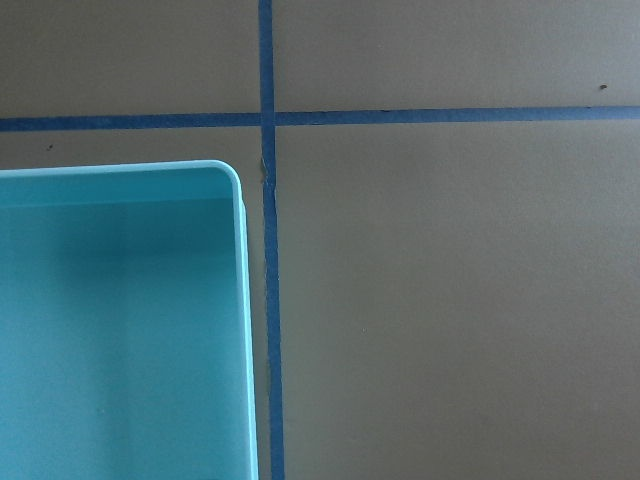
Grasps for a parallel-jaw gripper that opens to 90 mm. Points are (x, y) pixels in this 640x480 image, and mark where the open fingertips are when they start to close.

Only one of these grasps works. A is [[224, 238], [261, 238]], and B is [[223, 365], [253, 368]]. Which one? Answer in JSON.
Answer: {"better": "A", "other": "off_balance"}

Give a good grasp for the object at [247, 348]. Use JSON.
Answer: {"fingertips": [[228, 301], [259, 303]]}

